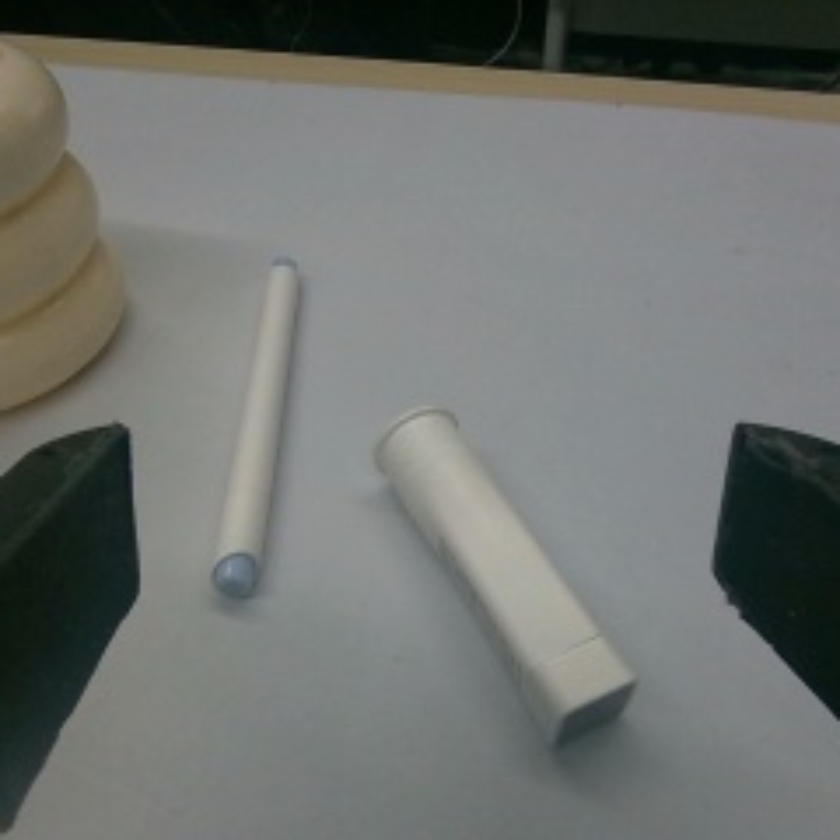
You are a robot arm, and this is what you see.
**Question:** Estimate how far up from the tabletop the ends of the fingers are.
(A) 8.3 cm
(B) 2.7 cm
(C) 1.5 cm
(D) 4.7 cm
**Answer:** (A) 8.3 cm

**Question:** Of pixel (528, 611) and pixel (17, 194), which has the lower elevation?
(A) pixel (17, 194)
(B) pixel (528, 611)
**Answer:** (B) pixel (528, 611)

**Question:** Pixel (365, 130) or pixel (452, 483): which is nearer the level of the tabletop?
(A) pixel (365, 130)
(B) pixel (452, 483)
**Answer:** (A) pixel (365, 130)

